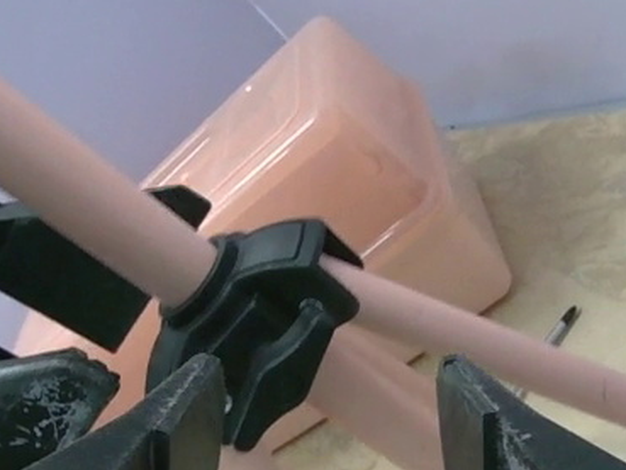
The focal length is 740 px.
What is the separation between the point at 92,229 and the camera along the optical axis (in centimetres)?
16.6

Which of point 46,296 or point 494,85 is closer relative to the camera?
point 46,296

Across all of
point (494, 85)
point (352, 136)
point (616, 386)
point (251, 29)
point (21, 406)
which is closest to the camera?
point (21, 406)

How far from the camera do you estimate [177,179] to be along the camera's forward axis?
0.607 metres

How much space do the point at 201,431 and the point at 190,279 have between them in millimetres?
59

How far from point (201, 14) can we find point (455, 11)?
307 mm

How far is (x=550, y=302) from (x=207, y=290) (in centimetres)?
40.3

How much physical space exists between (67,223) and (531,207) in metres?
0.500

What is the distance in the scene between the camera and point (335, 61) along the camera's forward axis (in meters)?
0.532

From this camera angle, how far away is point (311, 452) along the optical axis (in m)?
0.613

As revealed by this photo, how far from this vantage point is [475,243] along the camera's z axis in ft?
1.719

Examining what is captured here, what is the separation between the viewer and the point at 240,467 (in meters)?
0.176

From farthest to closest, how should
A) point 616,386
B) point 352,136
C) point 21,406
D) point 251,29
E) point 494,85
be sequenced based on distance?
1. point 251,29
2. point 494,85
3. point 352,136
4. point 616,386
5. point 21,406

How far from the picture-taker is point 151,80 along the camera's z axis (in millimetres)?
823

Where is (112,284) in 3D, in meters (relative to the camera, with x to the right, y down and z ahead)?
(-0.068, 0.017, 0.253)

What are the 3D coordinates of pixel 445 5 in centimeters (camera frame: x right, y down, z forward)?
(12.2, -20.9, 68.9)

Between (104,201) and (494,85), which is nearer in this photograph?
(104,201)

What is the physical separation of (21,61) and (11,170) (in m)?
0.658

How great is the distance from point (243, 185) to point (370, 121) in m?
0.094

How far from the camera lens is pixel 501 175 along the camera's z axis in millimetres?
672

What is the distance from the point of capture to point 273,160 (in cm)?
48.6

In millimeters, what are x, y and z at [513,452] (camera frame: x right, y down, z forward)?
(25, 27, 90)

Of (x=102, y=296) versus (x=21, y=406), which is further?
(x=102, y=296)
